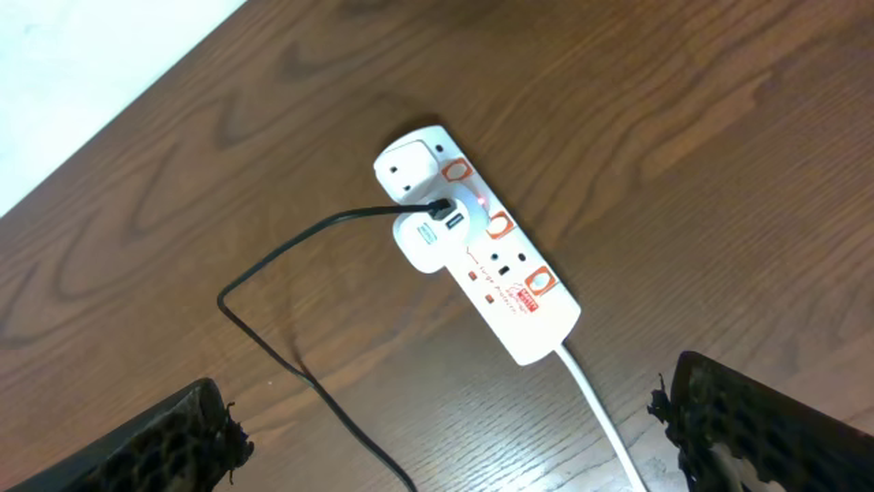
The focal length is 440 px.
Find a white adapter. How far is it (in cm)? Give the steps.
Location: (469, 239)
Edges: (389, 145), (549, 353)
Apparent size = √((549 - 389)² + (353 - 145)²) = 262 px
Real size ≈ 20.8 cm
Depth = focal length × real size / apparent size = 440 × 20.8 / 262 = 34.9 cm
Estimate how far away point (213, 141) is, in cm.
42.1
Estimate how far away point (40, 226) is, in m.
0.456
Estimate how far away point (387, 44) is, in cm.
39.2
